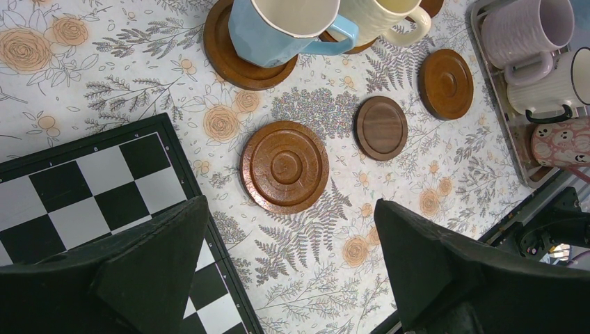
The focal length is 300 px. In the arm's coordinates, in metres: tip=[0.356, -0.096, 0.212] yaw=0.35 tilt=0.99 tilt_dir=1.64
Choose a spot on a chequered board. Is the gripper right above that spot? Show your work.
Chequered board: pixel (91, 191)
Where the gripper would land: (224, 197)
Error right in the picture ≈ -0.122 m
Error up in the picture ≈ 0.007 m
Picture right, in the arm's axes = (cos(yaw), sin(yaw)) = (cos(0.35), sin(0.35)) = (0.939, 0.343)
Picture up, in the arm's axes = (-sin(yaw), cos(yaw)) = (-0.343, 0.939)
Move = error right * picture right + error up * picture up = -0.122 * (0.939, 0.343) + 0.007 * (-0.343, 0.939) = (-0.117, -0.035) m
New position = tip + move = (0.356, -0.096) + (-0.117, -0.035) = (0.239, -0.131) m
Distance to move = sqrt((-0.117)^2 + (-0.035)^2) = 0.122 m
Lined up (within 0.02 m)? 0.122 >= 0.02, so no
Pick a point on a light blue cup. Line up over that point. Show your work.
Light blue cup: pixel (267, 35)
Where the gripper would land: (224, 197)
Error right in the picture ≈ 0.014 m
Error up in the picture ≈ 0.137 m
Picture right, in the arm's axes = (cos(yaw), sin(yaw)) = (cos(0.35), sin(0.35)) = (0.939, 0.343)
Picture up, in the arm's axes = (-sin(yaw), cos(yaw)) = (-0.343, 0.939)
Move = error right * picture right + error up * picture up = 0.014 * (0.939, 0.343) + 0.137 * (-0.343, 0.939) = (-0.034, 0.133) m
New position = tip + move = (0.356, -0.096) + (-0.034, 0.133) = (0.322, 0.037) m
Distance to move = sqrt((-0.034)^2 + 0.133^2) = 0.137 m
Lined up before the move (within 0.02 m)? 0.137 >= 0.02, so no
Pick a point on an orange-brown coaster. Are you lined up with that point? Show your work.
Orange-brown coaster: pixel (445, 78)
Where the gripper would land: (224, 197)
Error right in the picture ≈ 0.332 m
Error up in the picture ≈ 0.183 m
Picture right, in the arm's axes = (cos(yaw), sin(yaw)) = (cos(0.35), sin(0.35)) = (0.939, 0.343)
Picture up, in the arm's axes = (-sin(yaw), cos(yaw)) = (-0.343, 0.939)
Move = error right * picture right + error up * picture up = 0.332 * (0.939, 0.343) + 0.183 * (-0.343, 0.939) = (0.249, 0.286) m
New position = tip + move = (0.356, -0.096) + (0.249, 0.286) = (0.605, 0.190) m
Distance to move = sqrt(0.249^2 + 0.286^2) = 0.379 m
Lined up (within 0.02 m)? 0.379 >= 0.02, so no
